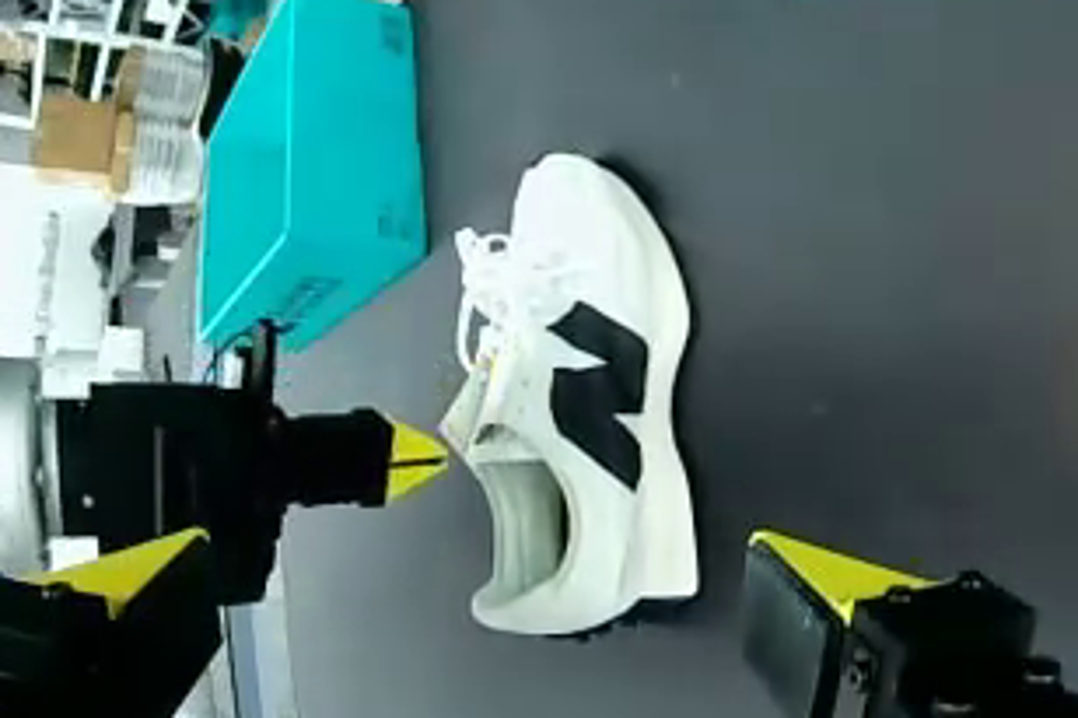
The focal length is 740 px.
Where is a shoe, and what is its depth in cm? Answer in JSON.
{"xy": [561, 415], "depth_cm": 38.3}
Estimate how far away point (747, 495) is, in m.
0.363
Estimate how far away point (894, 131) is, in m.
0.310
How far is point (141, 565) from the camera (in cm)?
9.3
